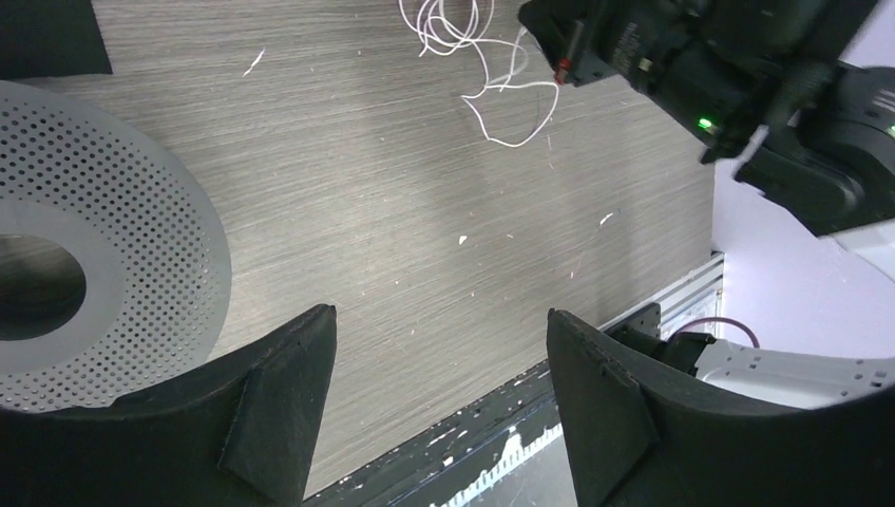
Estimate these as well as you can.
> Would moving the gripper 0.1 m in its pointing direction leave it still before the grey perforated spool at pixel (95, 232)? True or false?
False
> gripper to the grey perforated spool at pixel (95, 232): go left or go right?
Left
